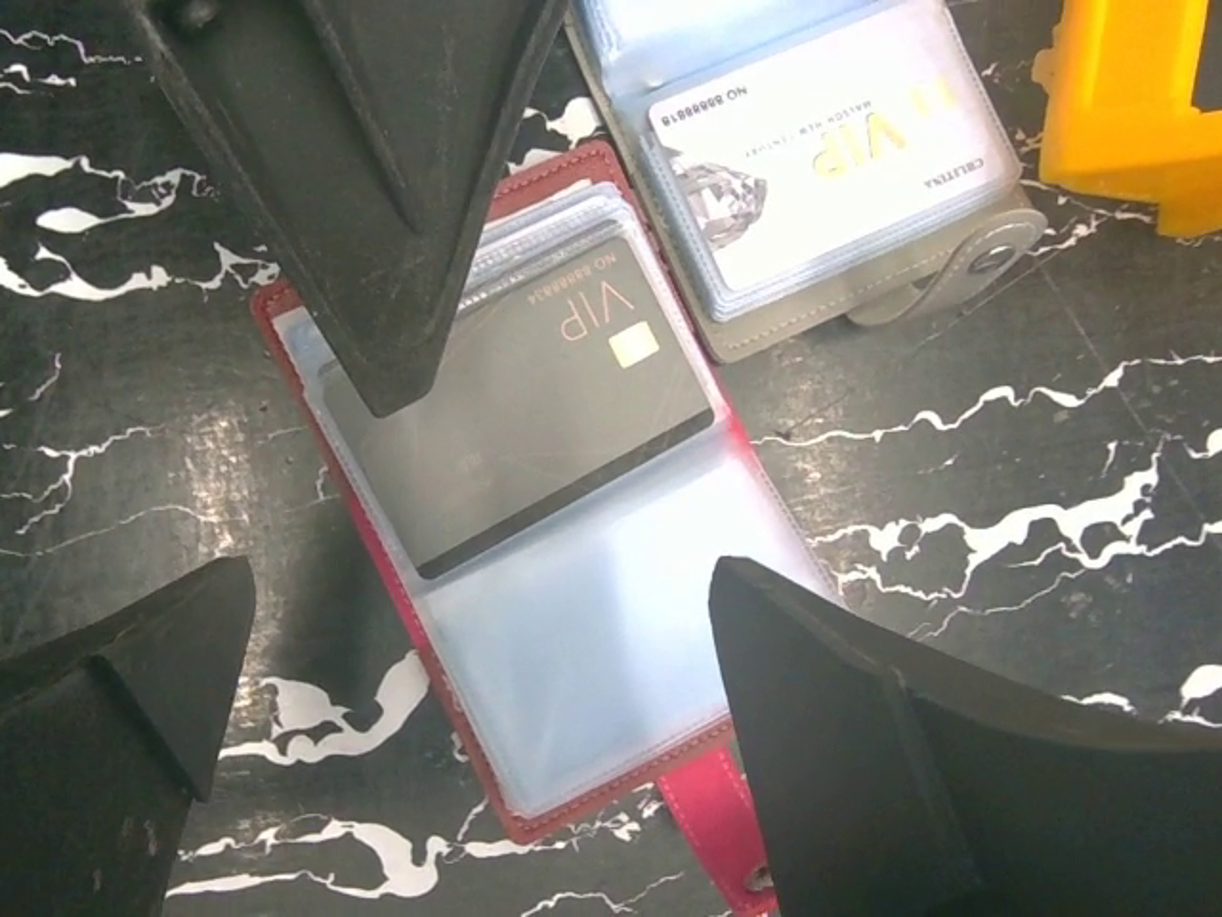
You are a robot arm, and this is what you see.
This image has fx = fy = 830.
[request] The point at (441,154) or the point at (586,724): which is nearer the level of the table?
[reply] The point at (586,724) is lower.
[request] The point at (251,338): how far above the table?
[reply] Its height is 0.0 cm.
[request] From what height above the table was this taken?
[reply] The camera is at 22.1 cm.
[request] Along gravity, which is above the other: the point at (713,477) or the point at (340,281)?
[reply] The point at (340,281) is higher.
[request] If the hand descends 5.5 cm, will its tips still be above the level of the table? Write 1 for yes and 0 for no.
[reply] 1
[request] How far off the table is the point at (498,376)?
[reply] Its height is 1.6 cm.
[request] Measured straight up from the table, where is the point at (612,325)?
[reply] Its height is 1.6 cm.
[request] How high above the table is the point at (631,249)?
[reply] Its height is 1.7 cm.
